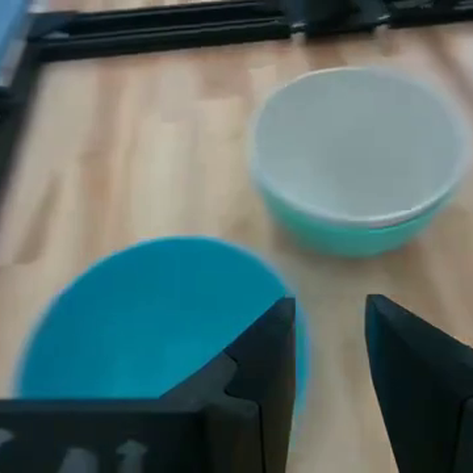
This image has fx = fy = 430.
(1) The blue bowl near column 163, row 302: still ahead of the fingertips after they advance 230 mm in the direction they face?
[A] Yes
[B] No
Solution: [B] No
(2) How much further along its pointing direction must the tool tip go to reach the level of the cyan bowl near column 339, row 241?
[A] 267 mm
[B] 168 mm
Solution: [B] 168 mm
(3) For alignment with the cyan bowl near column 339, row 241, would you move the gripper left or right?
[A] left
[B] right
Solution: [B] right
(4) Side offset from my fingertips to the blue bowl near column 163, row 302?
[A] right: 93 mm
[B] left: 93 mm
Solution: [B] left: 93 mm
